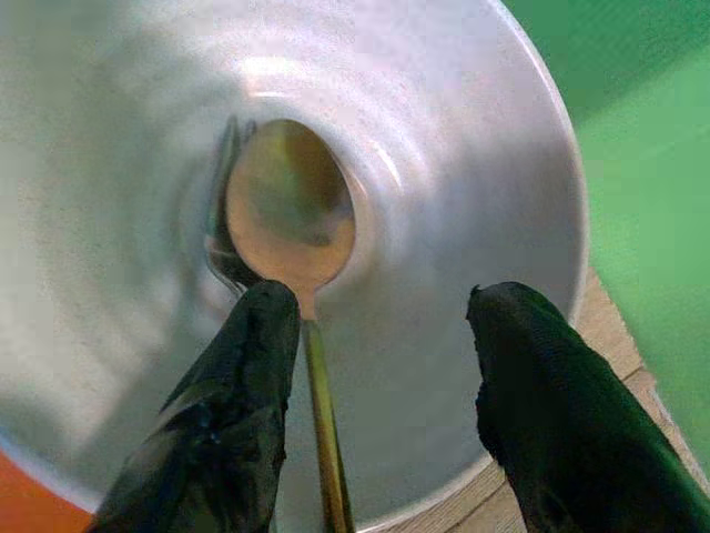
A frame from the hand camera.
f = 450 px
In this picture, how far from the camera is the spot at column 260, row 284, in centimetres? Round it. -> Depth: 10 centimetres.
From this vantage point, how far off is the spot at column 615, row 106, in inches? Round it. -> About 7 inches from the camera.
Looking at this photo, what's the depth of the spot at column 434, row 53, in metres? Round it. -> It's 0.13 metres away.
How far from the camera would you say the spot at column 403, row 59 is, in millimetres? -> It's about 136 millimetres away.
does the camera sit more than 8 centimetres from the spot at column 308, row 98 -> yes
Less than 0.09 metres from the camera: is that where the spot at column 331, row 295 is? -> no
